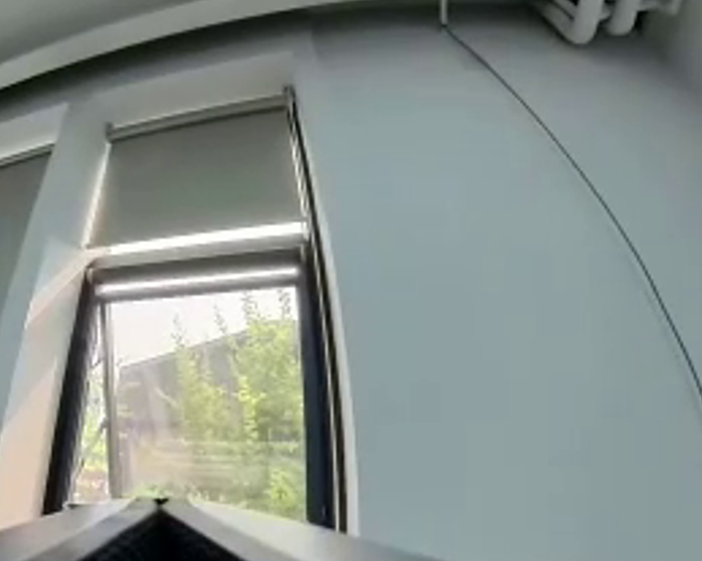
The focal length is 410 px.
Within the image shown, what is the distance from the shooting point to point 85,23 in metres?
1.30

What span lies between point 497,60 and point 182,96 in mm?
1141

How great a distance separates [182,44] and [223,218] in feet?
2.75

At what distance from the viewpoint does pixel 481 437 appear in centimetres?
77.9

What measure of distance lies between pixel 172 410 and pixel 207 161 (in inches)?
35.24

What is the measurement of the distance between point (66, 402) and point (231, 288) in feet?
2.06

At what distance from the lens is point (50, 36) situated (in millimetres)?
1278

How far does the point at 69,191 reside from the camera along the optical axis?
1.08 metres

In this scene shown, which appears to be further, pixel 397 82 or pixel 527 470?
pixel 397 82

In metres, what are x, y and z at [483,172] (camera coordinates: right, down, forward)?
(0.350, -0.273, 1.131)

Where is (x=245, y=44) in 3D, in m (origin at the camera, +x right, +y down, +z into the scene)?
(-0.338, -0.914, 1.459)

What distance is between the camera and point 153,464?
45.86 inches

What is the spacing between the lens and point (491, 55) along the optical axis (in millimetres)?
1457

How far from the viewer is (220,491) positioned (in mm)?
1181

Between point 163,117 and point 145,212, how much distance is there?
47.7cm

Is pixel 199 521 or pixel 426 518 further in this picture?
pixel 426 518

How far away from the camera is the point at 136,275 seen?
1.20 meters

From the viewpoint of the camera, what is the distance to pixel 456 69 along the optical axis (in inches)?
54.93

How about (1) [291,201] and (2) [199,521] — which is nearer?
(2) [199,521]

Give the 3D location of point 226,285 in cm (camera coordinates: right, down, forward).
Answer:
(-38.3, 1.6, 127.0)

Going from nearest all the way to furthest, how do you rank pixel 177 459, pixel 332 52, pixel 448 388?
pixel 448 388
pixel 177 459
pixel 332 52

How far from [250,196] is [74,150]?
0.64 meters

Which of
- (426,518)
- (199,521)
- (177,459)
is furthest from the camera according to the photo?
(177,459)
